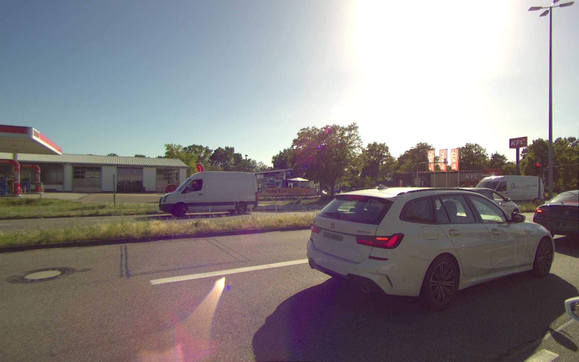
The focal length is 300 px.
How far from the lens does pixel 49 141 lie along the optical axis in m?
33.1

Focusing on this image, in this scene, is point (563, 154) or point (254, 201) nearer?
point (254, 201)

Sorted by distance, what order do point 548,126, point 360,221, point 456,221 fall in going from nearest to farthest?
point 360,221, point 456,221, point 548,126

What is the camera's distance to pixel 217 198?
17954 mm

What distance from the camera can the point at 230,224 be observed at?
9.13 m

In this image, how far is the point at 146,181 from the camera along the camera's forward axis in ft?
170

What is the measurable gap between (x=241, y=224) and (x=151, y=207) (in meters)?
12.9

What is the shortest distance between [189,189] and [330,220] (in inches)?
585

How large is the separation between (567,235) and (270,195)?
2785 centimetres

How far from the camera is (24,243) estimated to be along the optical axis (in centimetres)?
642

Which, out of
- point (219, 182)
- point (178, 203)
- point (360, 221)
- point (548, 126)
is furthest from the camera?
point (548, 126)

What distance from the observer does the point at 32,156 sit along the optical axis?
45320 mm

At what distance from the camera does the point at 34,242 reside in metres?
6.55

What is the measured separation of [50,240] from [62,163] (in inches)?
1943

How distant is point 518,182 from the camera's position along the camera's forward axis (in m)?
23.6

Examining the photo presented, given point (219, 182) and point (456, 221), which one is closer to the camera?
point (456, 221)

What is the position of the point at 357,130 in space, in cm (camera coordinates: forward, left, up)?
(3363, -743, 572)

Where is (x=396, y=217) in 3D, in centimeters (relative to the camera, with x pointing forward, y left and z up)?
(348, -123, -39)

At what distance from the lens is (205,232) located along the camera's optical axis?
333 inches

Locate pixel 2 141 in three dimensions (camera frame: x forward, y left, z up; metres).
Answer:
(30.70, 29.86, 4.10)

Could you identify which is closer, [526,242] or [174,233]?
[526,242]

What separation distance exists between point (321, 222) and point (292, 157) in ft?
93.6

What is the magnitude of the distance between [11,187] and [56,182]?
466 inches
